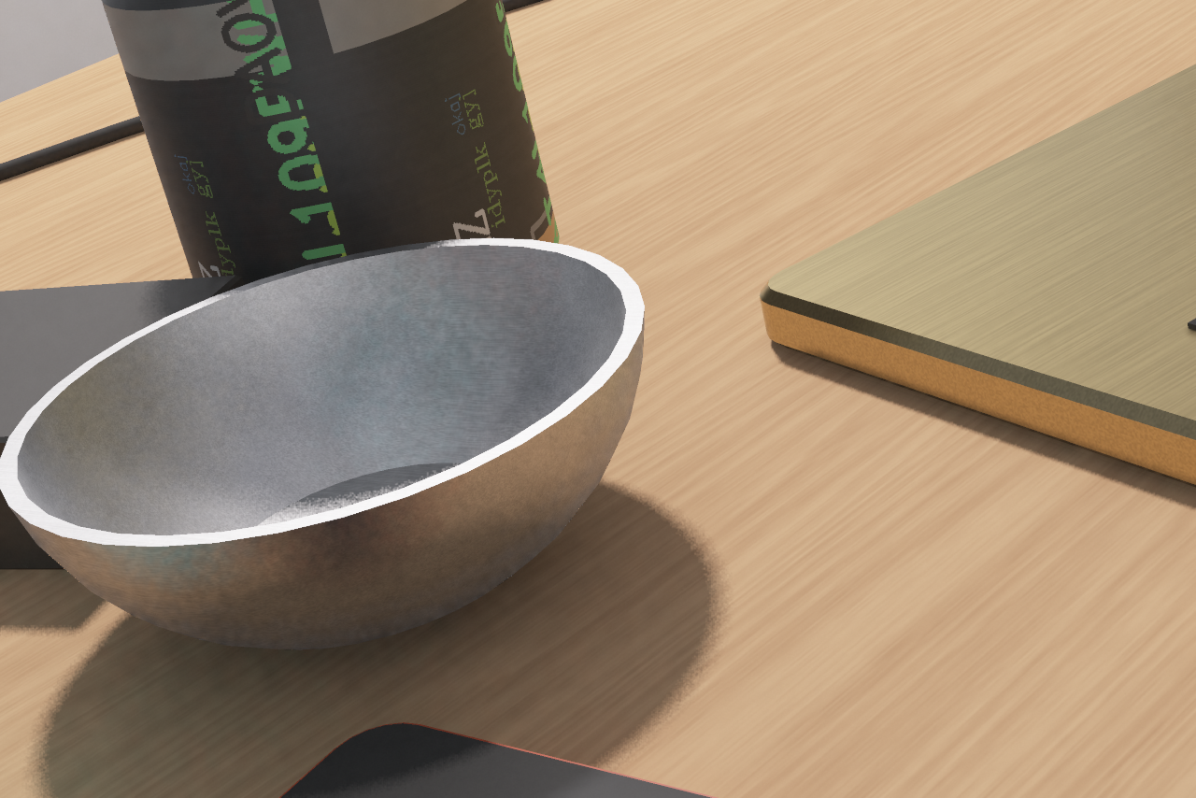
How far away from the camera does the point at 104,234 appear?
549 millimetres

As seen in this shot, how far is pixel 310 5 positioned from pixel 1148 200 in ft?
0.536

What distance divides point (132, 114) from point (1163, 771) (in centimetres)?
48.2

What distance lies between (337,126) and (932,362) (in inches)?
5.05

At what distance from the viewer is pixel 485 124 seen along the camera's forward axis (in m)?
0.417

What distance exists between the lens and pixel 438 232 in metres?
0.414

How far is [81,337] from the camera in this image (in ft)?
1.303

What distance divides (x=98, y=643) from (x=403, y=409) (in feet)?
0.228

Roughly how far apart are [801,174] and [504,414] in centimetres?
13.7

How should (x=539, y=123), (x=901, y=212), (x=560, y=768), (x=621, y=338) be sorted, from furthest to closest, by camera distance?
(x=539, y=123)
(x=901, y=212)
(x=621, y=338)
(x=560, y=768)

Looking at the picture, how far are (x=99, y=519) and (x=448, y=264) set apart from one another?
0.078 metres

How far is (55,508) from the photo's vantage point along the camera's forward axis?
0.330 m

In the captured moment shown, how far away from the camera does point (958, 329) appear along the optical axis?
1.153ft

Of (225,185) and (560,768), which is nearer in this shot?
(560,768)

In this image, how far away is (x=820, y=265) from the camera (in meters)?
0.390

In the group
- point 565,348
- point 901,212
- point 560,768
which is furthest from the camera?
point 901,212

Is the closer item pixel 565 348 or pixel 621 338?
pixel 621 338

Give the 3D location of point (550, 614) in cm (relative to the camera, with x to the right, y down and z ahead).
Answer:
(-0.7, 3.4, 31.9)

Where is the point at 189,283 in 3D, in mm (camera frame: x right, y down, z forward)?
(-83, -23, 412)

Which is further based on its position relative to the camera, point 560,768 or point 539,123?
point 539,123

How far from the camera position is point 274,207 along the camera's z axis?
0.407m

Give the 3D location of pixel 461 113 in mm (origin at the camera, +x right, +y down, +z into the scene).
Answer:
(-28, -58, 411)

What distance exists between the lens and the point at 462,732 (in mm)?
295
